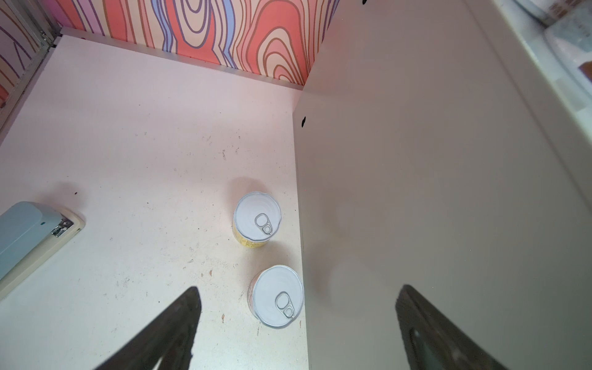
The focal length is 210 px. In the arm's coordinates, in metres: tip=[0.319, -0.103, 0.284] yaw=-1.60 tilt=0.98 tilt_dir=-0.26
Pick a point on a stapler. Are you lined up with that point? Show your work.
Stapler: pixel (58, 224)
Going straight down, the gripper lands at: (239, 297)
Offset right in the image ~ -0.249 m
Offset up in the image ~ 0.084 m
Image right, in the arm's axes = (cos(yaw), sin(yaw)) = (cos(-1.60), sin(-1.60)) = (-0.029, -1.000)
Image up, in the arm's axes = (-sin(yaw), cos(yaw)) = (1.000, -0.029)
Move = offset right * image right + offset up * image up = -0.249 * (-0.029, -1.000) + 0.084 * (1.000, -0.029) = (0.091, 0.247) m
New position = tip + move = (0.319, -0.103) + (0.091, 0.247) = (0.410, 0.144) m
Length of the move = sqrt(0.091**2 + 0.247**2) = 0.263 m
Lined up (within 0.02 m)? 0.263 >= 0.02, so no
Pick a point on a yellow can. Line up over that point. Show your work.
Yellow can: pixel (257, 212)
Going straight down, the gripper lands at: (239, 297)
Offset right in the image ~ 0.009 m
Offset up in the image ~ 0.110 m
Image right, in the arm's axes = (cos(yaw), sin(yaw)) = (cos(-1.60), sin(-1.60)) = (-0.029, -1.000)
Image up, in the arm's axes = (-sin(yaw), cos(yaw)) = (1.000, -0.029)
Move = offset right * image right + offset up * image up = 0.009 * (-0.029, -1.000) + 0.110 * (1.000, -0.029) = (0.110, -0.012) m
New position = tip + move = (0.319, -0.103) + (0.110, -0.012) = (0.429, -0.115) m
Length of the move = sqrt(0.110**2 + (-0.012)**2) = 0.111 m
Lined up to begin with (within 0.02 m)? 0.111 >= 0.02, so no
